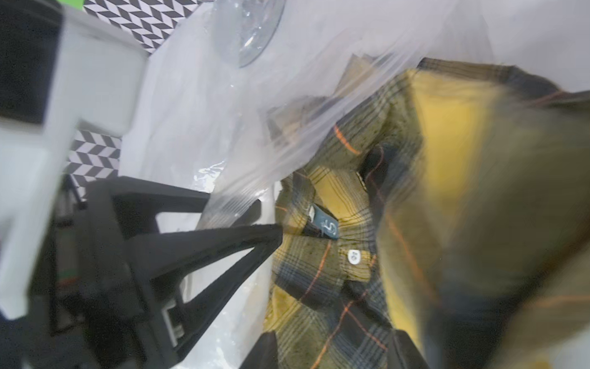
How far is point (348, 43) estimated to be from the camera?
0.824 feet

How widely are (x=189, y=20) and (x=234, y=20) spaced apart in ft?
0.524

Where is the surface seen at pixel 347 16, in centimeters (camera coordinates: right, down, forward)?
(4.9, -14.6, 25.6)

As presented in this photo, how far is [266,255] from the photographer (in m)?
0.162

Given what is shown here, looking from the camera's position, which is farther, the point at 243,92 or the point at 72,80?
the point at 243,92

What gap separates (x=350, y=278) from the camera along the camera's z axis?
21.2 centimetres

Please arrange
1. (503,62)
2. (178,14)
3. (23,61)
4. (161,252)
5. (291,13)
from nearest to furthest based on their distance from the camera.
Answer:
(23,61) → (161,252) → (503,62) → (291,13) → (178,14)

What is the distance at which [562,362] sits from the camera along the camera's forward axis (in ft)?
0.472

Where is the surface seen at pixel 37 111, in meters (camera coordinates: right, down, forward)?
(-0.068, -0.018, 0.075)

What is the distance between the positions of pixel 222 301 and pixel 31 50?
0.123 m

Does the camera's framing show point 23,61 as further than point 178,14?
No

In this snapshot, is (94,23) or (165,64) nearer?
(94,23)

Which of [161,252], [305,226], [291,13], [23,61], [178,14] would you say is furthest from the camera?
[178,14]

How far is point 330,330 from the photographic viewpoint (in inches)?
8.48

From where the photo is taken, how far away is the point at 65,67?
3.06 inches

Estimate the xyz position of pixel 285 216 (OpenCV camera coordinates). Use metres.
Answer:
(-0.007, 0.026, 0.252)

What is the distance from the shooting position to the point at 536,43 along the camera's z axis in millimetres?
158

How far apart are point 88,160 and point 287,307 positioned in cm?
65.2

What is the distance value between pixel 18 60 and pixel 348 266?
0.198 m

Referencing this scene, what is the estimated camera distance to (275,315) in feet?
0.782

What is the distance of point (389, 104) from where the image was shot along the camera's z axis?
6.61 inches

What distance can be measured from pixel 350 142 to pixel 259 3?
0.254 meters

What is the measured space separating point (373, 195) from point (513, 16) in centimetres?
13.4
